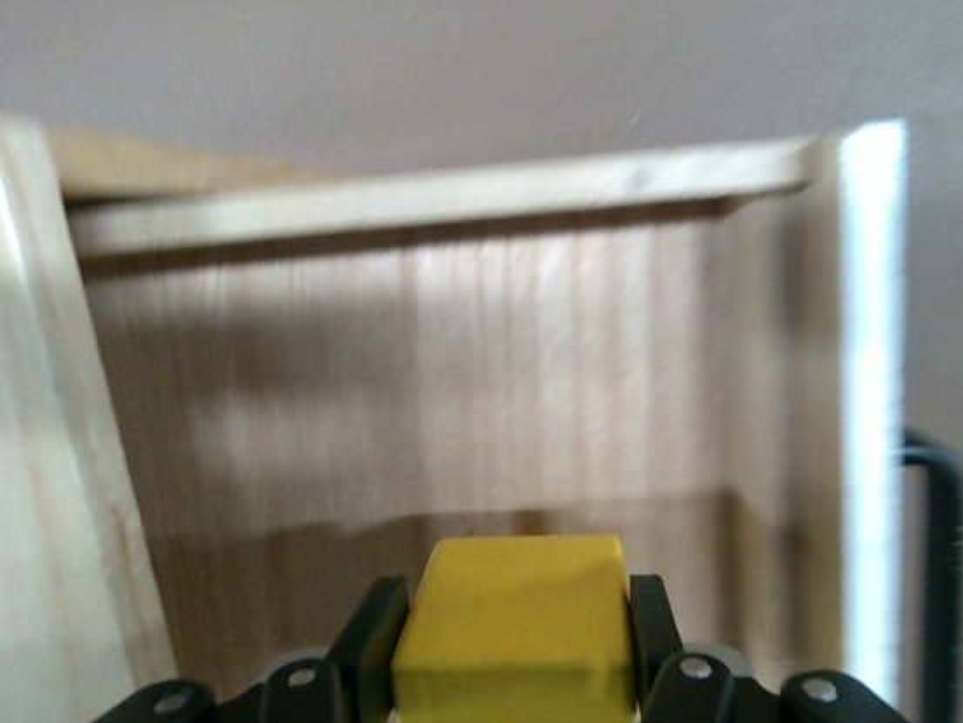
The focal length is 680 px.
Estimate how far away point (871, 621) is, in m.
0.151
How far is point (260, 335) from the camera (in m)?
0.178
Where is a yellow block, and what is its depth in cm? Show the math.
Position in the image: (512, 671)
Endpoints: (396, 656), (631, 656)
Size in the image = 631 - 396 = 235 px
Physical size ≈ 4.5 cm
Depth = focal length × physical size / size in the image = 680 × 4.5 / 235 = 13.0 cm
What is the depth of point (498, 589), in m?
0.150
